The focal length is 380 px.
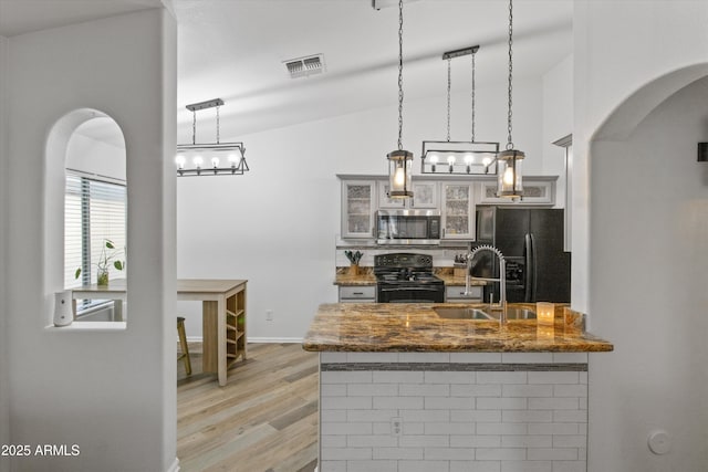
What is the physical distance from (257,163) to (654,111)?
395 cm

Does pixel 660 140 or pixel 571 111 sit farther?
pixel 571 111

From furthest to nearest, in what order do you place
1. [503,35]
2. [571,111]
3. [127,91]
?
[571,111], [503,35], [127,91]

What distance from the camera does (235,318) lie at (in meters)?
3.97

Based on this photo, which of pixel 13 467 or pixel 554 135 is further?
pixel 554 135

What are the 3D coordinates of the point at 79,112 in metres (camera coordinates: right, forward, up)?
(-1.51, 2.09, 0.68)

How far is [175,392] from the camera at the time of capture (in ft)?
7.29

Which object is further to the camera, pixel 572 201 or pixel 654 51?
pixel 572 201

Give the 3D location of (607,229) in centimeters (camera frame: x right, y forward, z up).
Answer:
(139, 209, 4)

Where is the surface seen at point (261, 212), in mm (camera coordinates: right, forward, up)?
(-1166, 4816, 293)

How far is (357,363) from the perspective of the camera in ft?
6.45

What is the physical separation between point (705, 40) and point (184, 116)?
3735 mm

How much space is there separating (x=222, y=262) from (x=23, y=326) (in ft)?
8.99

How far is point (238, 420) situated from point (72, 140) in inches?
113

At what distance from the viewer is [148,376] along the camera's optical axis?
80.9 inches

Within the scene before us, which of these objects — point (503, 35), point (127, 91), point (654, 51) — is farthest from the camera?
point (503, 35)

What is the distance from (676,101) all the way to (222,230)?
14.5 feet

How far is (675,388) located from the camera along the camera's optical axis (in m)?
2.07

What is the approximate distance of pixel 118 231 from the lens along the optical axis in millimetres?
4211

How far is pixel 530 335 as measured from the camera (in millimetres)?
2068

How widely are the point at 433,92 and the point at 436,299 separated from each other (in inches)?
98.9

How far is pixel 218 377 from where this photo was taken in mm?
3531

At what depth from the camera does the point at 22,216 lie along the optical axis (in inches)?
82.5
